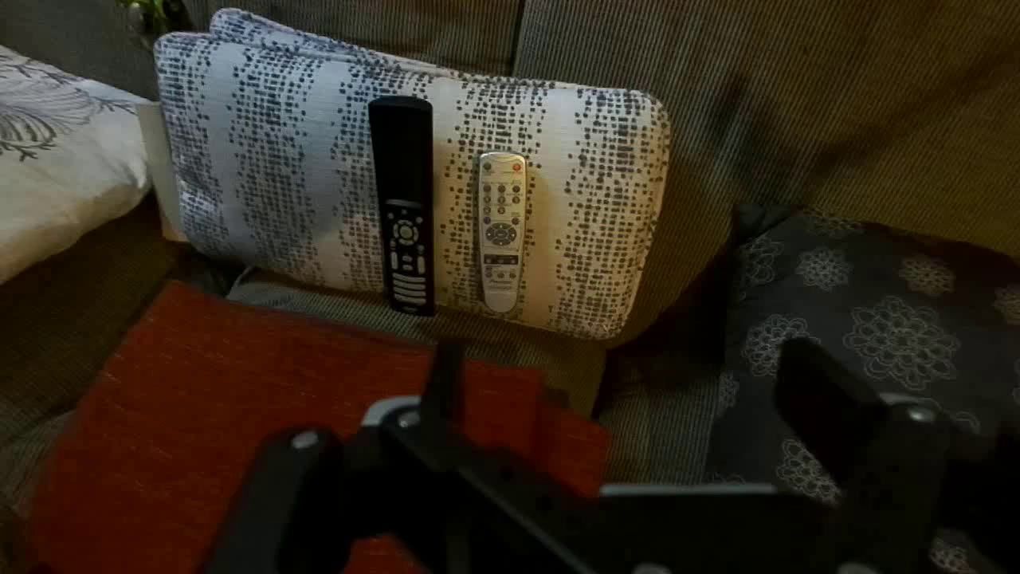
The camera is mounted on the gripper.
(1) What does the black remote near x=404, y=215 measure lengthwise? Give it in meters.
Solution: That's around 0.23 meters.
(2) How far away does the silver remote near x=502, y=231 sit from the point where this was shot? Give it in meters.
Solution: 0.58 meters.
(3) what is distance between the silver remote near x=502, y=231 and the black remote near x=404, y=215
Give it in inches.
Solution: Estimated: 4 inches.
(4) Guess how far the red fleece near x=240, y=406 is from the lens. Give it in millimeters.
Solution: 555 millimeters or so.
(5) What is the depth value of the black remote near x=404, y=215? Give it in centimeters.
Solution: The depth is 58 centimeters.
